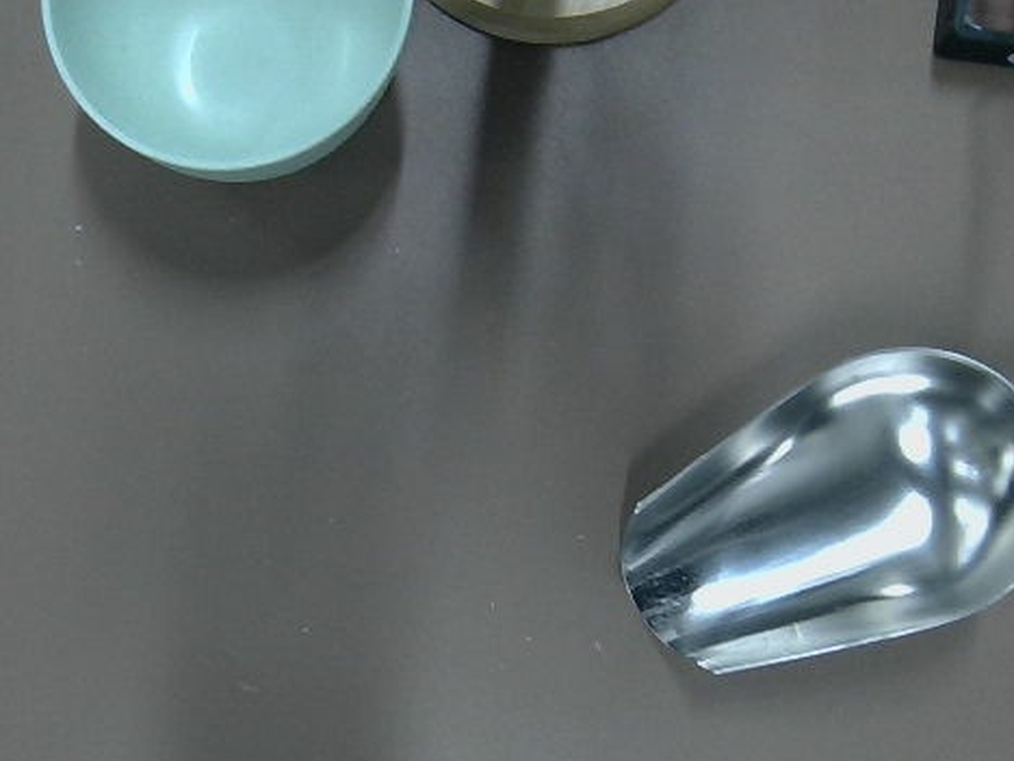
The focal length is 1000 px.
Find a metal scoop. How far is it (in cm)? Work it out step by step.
Position in the image: (843, 517)
Endpoints: (832, 368), (895, 638)
Size in pixels = sqrt((895 - 832)**2 + (638 - 368)**2) = 277 px
Real size ~ 10.0 cm
Depth = focal length * real size / size in pixels = 1000 * 10.0 / 277 = 36.1 cm
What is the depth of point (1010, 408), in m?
0.344
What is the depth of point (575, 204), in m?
0.400
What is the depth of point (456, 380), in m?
0.399
